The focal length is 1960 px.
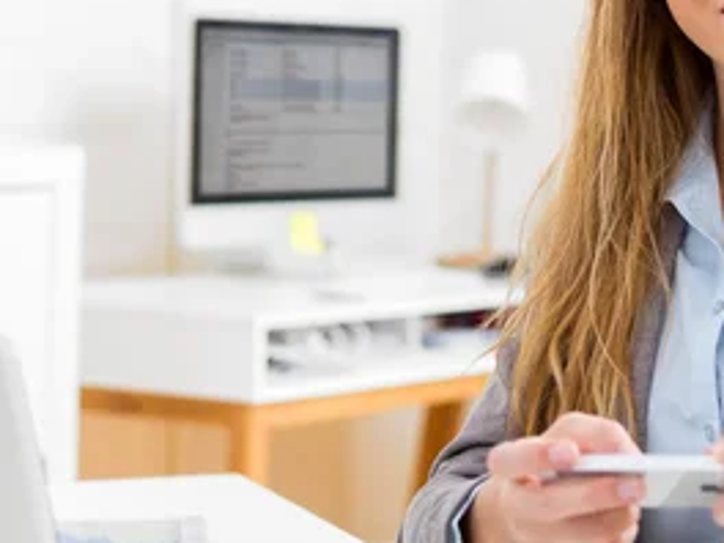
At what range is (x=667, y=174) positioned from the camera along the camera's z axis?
1.60 metres

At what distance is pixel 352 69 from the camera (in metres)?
3.93

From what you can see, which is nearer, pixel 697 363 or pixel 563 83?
pixel 697 363

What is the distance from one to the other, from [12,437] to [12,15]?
2.69m

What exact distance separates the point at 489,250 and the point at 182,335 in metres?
1.10

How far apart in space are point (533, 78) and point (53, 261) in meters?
1.63

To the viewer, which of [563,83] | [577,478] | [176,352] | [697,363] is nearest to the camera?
[577,478]

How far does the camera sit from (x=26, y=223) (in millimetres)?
3140

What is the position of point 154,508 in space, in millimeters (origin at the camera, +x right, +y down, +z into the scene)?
(-191, 220, 1848)

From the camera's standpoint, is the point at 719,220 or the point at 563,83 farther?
the point at 563,83

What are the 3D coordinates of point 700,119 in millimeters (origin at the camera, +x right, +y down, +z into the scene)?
(285, -128, 1629)

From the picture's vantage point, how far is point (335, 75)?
390cm

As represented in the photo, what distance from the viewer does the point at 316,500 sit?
14.2ft

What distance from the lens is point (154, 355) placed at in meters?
3.40

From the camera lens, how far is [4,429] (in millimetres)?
1111

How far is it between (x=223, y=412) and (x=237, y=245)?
508 millimetres

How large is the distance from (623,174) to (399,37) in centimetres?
241

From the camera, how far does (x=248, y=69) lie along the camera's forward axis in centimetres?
373

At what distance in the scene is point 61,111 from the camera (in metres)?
3.81

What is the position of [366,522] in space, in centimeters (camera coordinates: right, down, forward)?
(1, 57, 448)

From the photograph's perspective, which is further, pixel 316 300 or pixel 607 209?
pixel 316 300

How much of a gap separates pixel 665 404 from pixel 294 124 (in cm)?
237

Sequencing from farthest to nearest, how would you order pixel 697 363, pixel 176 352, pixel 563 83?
pixel 563 83 > pixel 176 352 > pixel 697 363
